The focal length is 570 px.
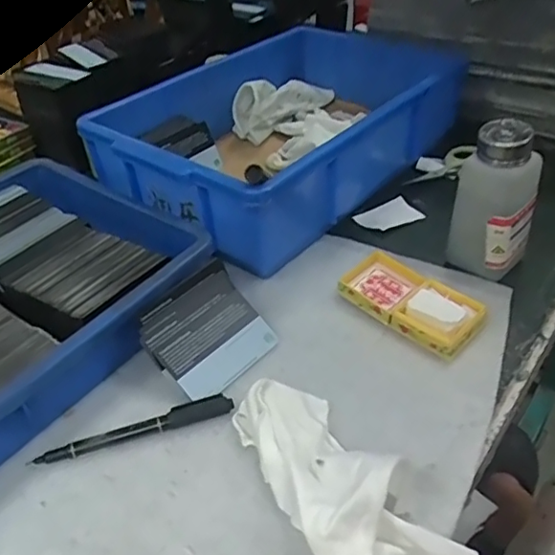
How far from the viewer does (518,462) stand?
91.9 centimetres

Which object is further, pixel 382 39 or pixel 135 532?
pixel 382 39

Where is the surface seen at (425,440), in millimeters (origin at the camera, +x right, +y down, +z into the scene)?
(95, 105, 365)

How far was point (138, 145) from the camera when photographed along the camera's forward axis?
0.490m

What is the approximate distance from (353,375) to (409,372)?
4.0 centimetres

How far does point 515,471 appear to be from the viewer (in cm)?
91.4

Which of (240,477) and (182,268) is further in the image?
(182,268)

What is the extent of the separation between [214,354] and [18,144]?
1.275 ft

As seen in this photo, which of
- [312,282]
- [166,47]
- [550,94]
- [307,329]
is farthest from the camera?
[166,47]

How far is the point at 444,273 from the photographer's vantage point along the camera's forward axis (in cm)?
48.4

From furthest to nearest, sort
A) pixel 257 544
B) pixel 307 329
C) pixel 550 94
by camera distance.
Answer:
pixel 550 94 > pixel 307 329 > pixel 257 544

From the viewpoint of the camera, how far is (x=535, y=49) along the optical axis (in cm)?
55.2

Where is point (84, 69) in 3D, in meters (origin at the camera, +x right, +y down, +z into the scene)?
(-0.213, -0.230, 0.628)

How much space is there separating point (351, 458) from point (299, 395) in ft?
0.218

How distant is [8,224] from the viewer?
1.622 feet

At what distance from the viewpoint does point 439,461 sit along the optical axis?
1.161ft

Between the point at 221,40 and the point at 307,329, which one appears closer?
the point at 307,329

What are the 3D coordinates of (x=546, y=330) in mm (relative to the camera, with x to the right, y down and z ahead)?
(207, 41, 438)

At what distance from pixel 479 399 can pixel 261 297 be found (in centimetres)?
18.5

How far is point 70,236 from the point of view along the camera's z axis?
0.471 meters

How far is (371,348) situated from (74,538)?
0.236 m

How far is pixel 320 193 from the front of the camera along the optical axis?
50.0cm

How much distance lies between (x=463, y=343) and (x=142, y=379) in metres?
0.237
